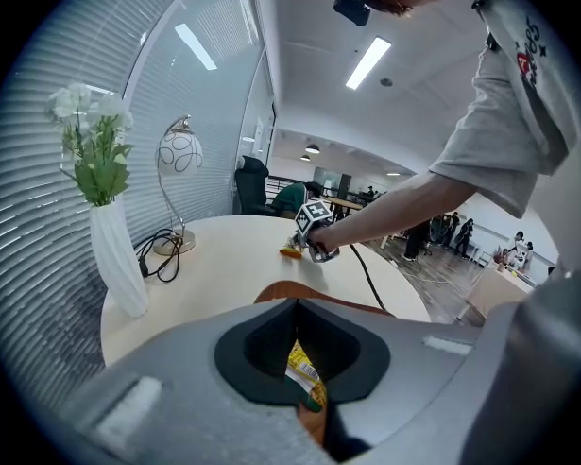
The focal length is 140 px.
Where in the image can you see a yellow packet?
(303, 368)

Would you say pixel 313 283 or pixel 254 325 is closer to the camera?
pixel 254 325

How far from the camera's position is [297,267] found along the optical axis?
44.9cm

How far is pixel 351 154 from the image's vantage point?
139.51 inches

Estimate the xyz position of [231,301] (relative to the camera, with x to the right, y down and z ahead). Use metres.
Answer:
(-0.129, 0.151, 0.286)

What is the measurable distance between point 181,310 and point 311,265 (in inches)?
15.12

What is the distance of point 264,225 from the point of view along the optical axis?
2.493 ft

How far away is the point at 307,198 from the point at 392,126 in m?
3.117

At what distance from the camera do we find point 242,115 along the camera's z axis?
41.92 inches

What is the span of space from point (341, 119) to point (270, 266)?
12.070 feet

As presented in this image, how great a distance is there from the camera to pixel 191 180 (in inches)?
26.79

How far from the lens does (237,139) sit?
44.82 inches

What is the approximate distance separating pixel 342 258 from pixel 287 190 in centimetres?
155.3

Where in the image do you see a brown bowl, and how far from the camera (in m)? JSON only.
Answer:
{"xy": [283, 291], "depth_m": 0.241}

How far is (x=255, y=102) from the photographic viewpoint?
4.112 ft

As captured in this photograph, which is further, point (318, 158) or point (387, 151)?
point (318, 158)

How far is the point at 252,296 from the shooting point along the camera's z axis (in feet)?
1.023

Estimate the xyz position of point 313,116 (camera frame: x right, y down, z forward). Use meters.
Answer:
(0.504, -2.646, 2.687)

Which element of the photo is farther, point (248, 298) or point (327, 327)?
point (248, 298)
